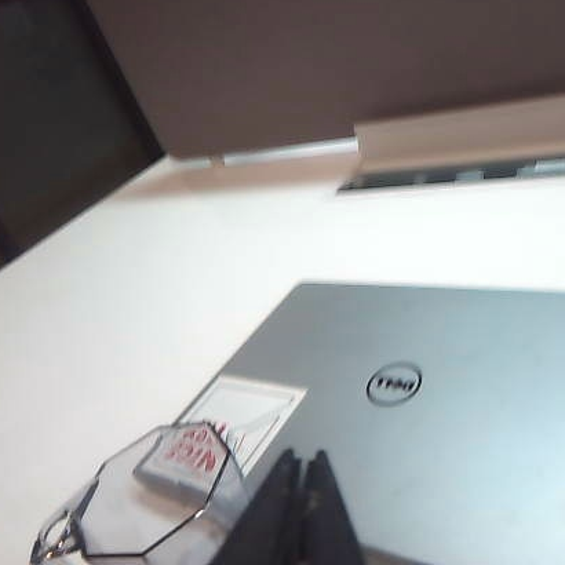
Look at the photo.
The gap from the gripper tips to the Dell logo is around 35 cm.
